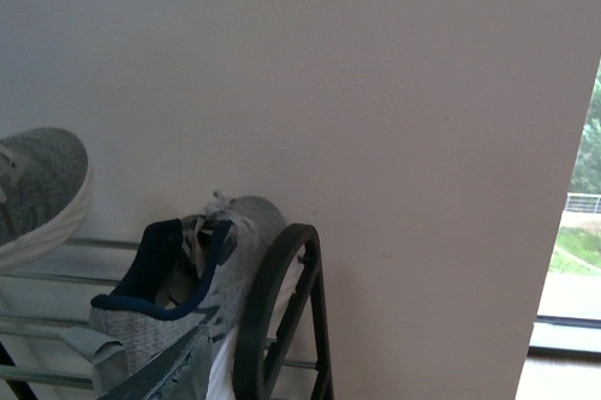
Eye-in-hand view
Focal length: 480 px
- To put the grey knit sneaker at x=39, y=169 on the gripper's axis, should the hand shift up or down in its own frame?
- down
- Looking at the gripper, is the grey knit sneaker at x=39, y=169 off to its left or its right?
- left
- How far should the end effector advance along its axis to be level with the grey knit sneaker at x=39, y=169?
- 270 mm
